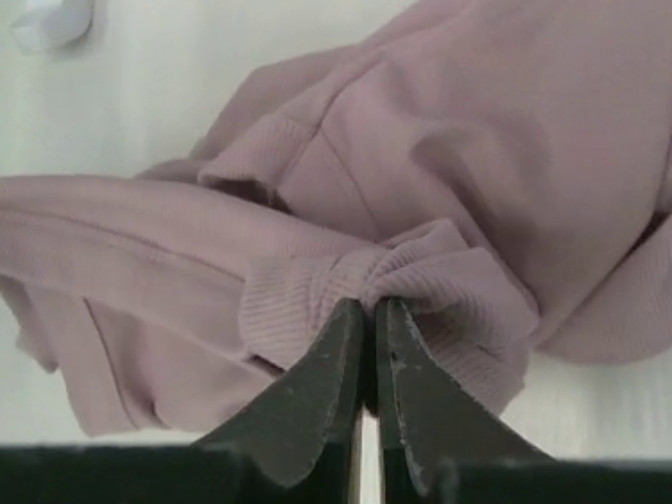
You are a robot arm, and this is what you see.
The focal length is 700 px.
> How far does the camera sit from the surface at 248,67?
approximately 0.314 meters
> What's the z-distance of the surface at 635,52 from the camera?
approximately 0.190 meters
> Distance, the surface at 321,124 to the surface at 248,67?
approximately 0.095 meters
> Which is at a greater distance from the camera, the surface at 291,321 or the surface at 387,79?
the surface at 387,79
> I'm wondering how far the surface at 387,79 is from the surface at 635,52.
approximately 0.076 meters
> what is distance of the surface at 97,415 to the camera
approximately 0.304 meters
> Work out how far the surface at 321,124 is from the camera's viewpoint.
approximately 0.235 meters
